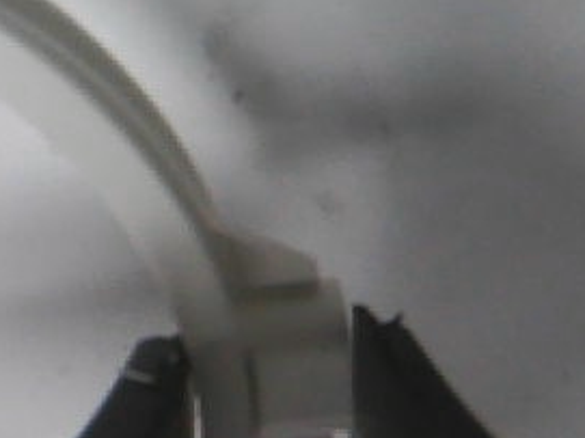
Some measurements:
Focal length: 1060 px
Can you measure point column 575, row 436 to point column 180, row 16? (in millimeters)
86 millimeters
Could you work out the distance between point column 160, row 225 and point column 339, row 59? (in millimeters)
48 millimeters
Distance of point column 180, row 16 from the lens? (in millimeters)
141 millimeters
